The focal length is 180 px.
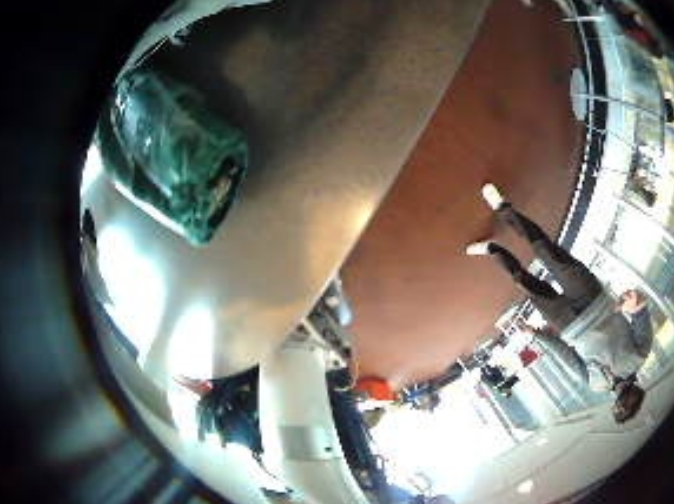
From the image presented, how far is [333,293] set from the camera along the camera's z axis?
814 millimetres

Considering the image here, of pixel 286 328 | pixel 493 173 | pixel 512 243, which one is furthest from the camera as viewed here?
pixel 512 243

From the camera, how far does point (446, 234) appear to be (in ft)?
3.312

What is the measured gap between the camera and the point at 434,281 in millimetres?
1281

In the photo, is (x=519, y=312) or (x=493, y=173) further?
(x=519, y=312)

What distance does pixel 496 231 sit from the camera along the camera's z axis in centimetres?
102.1

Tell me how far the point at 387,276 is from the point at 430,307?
69.2 cm

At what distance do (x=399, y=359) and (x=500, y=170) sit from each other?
2.488 meters

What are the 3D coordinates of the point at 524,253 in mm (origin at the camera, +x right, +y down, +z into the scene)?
(2023, 102, 1232)

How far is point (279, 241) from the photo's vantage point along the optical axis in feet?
0.199

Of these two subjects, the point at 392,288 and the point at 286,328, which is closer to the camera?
the point at 286,328

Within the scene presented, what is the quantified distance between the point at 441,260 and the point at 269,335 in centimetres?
131.9

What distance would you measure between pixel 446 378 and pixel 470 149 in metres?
4.423

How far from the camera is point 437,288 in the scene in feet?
4.396

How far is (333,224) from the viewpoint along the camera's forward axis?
0.188 ft

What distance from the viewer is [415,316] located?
1.547m

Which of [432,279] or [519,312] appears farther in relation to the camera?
[519,312]

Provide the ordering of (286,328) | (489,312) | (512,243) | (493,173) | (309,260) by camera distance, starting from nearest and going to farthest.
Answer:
(309,260)
(286,328)
(493,173)
(512,243)
(489,312)

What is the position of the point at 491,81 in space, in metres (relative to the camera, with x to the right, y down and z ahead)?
(0.735, -0.917, 0.403)

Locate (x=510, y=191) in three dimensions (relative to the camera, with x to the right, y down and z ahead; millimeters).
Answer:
(1214, -411, 803)

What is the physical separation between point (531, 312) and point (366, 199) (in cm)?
380.7

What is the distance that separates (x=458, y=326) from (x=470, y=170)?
2068 mm

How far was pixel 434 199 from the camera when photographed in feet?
2.812
